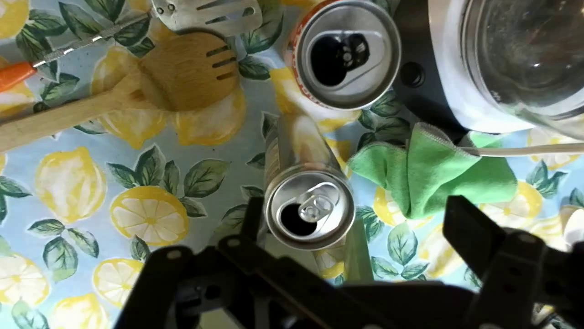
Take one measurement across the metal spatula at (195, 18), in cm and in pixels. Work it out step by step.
Real size ≈ 9.1 cm
Edge pixels: (159, 18), (262, 18)
Size in the image = 262 - 159 = 103 px
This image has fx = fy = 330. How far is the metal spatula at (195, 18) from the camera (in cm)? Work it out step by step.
Distance = focal length · real size / size in the image = 330 · 9.1 / 103 = 29.2 cm
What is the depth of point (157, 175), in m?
0.349
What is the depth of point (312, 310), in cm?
7.8
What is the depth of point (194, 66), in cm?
30.5
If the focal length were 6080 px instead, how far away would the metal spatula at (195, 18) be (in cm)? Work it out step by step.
Distance = focal length · real size / size in the image = 6080 · 9.1 / 103 = 537.2 cm
